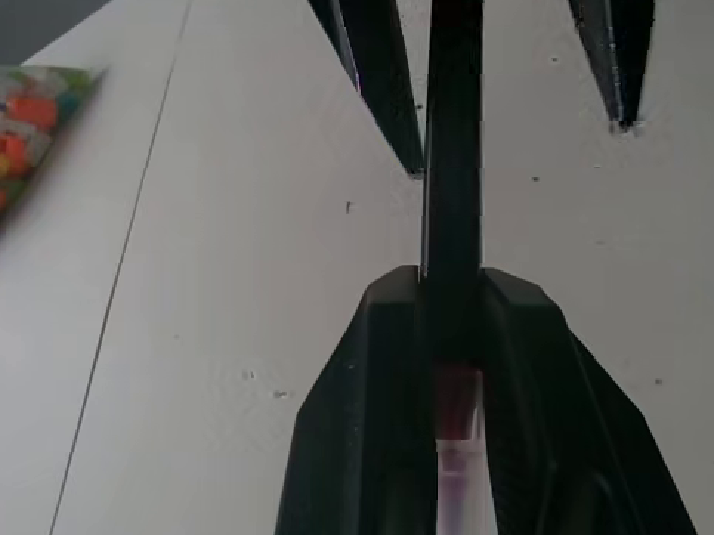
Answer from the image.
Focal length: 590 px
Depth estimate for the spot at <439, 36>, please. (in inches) 4.0 in
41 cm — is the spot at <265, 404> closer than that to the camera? Yes
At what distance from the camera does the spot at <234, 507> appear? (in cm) 19.4 cm
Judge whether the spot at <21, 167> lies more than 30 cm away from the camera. Yes
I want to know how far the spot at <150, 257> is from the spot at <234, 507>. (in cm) 14.5 cm
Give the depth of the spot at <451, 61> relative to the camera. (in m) 0.101 m
